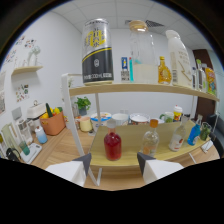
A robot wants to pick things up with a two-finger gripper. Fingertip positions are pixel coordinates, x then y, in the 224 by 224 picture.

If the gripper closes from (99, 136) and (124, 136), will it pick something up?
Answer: Yes

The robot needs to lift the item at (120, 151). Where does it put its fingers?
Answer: [[97, 134], [125, 137]]

